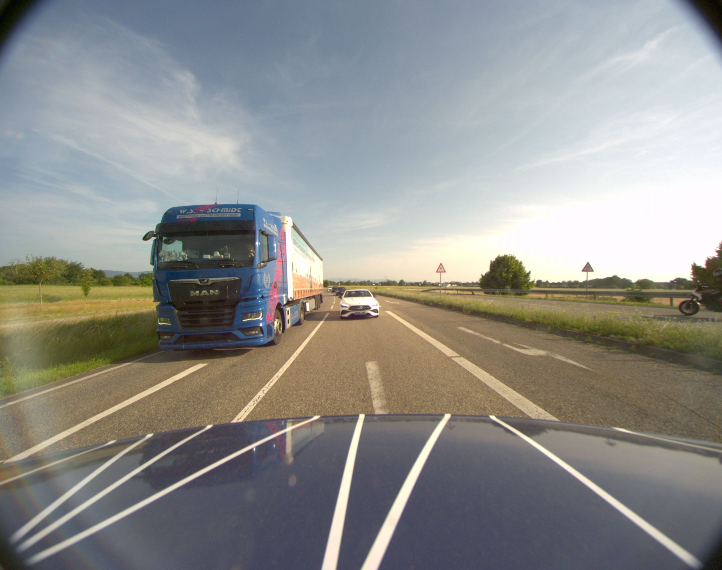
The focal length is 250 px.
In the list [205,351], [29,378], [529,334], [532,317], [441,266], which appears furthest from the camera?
[441,266]

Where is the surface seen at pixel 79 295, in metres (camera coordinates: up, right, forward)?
(-1.14, -40.78, 36.54)

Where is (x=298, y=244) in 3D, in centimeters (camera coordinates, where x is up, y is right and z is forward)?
(179, -262, 1041)

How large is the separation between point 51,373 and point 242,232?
5729 millimetres

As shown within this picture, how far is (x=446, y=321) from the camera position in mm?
10970

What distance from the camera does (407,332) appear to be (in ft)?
29.4

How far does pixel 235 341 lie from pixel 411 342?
4.67 meters

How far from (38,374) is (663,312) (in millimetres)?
22102

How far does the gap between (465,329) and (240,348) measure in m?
7.36

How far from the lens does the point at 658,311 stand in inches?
477

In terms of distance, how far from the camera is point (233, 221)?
5.86m

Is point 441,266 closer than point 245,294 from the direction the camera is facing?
No

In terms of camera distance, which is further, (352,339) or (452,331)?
(452,331)

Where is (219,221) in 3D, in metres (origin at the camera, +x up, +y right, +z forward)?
(1.54, -3.29, 5.83)

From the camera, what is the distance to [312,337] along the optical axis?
8536 millimetres

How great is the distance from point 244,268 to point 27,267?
26321 mm

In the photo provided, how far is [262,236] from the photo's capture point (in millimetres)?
6324

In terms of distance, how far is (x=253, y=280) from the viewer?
5.70m

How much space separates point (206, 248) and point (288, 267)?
2.42 metres

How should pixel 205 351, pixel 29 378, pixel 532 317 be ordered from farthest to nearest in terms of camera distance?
1. pixel 532 317
2. pixel 29 378
3. pixel 205 351

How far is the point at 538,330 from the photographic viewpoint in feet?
26.0

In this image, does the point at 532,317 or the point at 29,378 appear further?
the point at 532,317

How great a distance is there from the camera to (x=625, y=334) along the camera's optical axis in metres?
6.04
